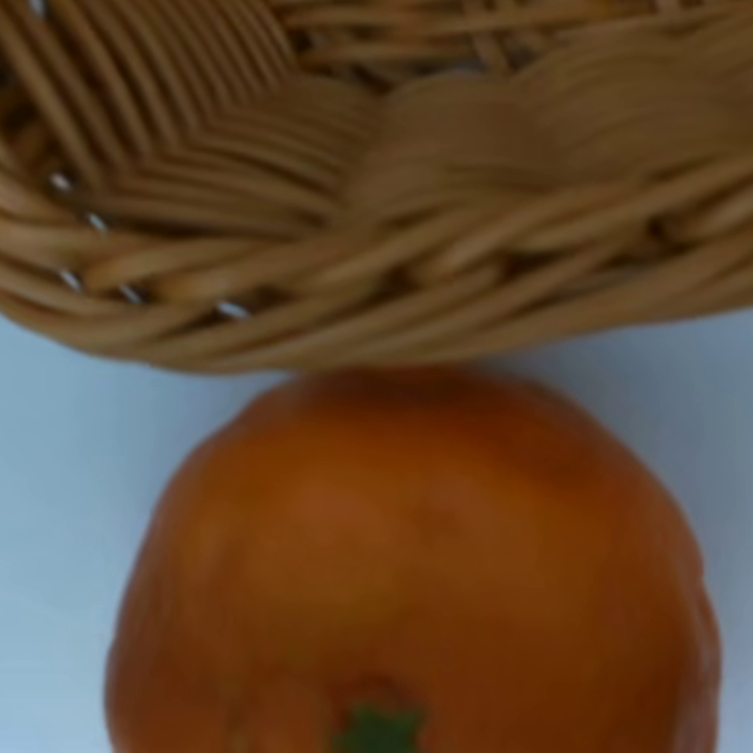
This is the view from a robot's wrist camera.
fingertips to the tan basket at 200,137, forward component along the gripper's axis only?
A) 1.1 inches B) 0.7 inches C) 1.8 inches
A)
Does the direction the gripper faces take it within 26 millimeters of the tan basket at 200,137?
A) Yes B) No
B)
